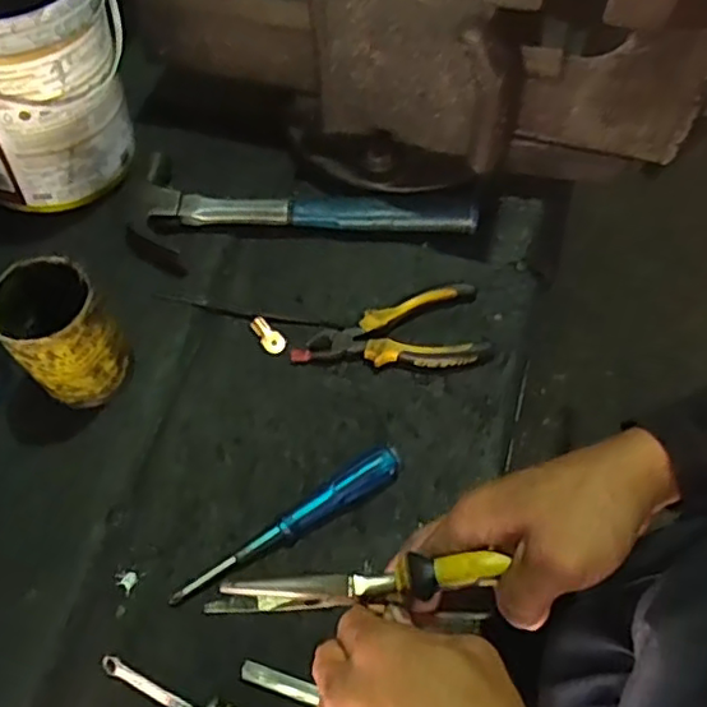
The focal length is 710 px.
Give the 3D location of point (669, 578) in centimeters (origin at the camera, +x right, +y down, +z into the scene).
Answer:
(17.0, 12.1, 38.1)

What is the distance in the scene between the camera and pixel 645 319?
5.285 ft

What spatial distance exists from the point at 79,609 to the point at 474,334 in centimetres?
38.8

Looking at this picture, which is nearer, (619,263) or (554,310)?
(554,310)

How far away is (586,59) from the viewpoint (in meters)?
0.584

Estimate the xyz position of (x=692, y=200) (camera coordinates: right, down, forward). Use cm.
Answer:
(95.4, -43.0, 200.1)

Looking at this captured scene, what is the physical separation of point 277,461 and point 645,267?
5.854 feet

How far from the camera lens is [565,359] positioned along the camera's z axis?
158.1 cm

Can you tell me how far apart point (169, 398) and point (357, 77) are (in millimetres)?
333

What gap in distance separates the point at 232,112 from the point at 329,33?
0.183 m

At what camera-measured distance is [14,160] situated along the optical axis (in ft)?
2.090

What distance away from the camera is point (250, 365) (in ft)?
2.038

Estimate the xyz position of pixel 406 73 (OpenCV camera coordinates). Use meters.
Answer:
(0.047, -0.247, 0.628)

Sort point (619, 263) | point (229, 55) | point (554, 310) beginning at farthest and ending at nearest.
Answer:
point (619, 263) → point (554, 310) → point (229, 55)

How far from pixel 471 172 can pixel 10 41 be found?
404 mm

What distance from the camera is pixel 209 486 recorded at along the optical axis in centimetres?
57.6

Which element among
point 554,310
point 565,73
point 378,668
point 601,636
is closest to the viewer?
point 378,668

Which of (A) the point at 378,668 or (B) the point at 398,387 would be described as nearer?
(A) the point at 378,668

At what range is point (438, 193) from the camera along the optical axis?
2.262ft

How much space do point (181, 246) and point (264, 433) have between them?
209 mm

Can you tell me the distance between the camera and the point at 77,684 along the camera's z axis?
0.511 metres

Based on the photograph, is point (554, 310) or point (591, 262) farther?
point (591, 262)

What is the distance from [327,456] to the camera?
0.598 m
